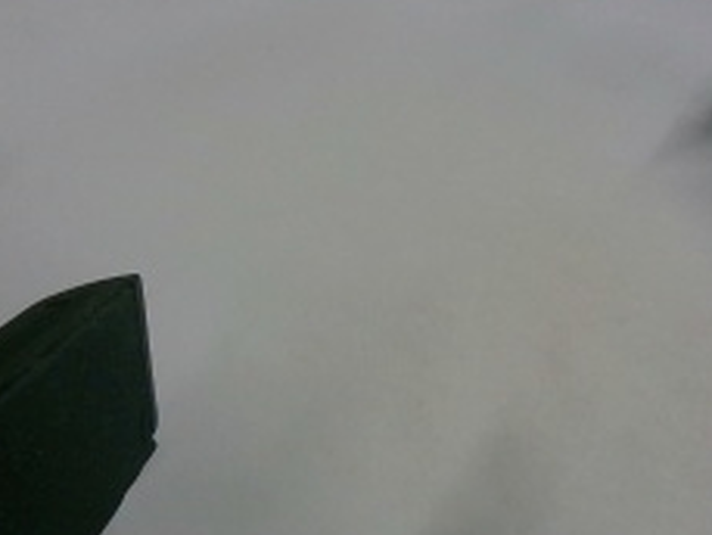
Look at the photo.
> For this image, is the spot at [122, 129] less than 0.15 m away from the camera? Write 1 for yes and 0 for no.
0
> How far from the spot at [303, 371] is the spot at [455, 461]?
Somewhere around 0.052 m.
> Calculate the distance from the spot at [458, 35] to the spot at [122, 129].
0.187 m
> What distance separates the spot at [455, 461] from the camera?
I'd say 0.187 m.
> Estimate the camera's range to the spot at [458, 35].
Looks like 0.366 m.
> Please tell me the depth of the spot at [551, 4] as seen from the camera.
The spot at [551, 4] sits about 0.409 m away.
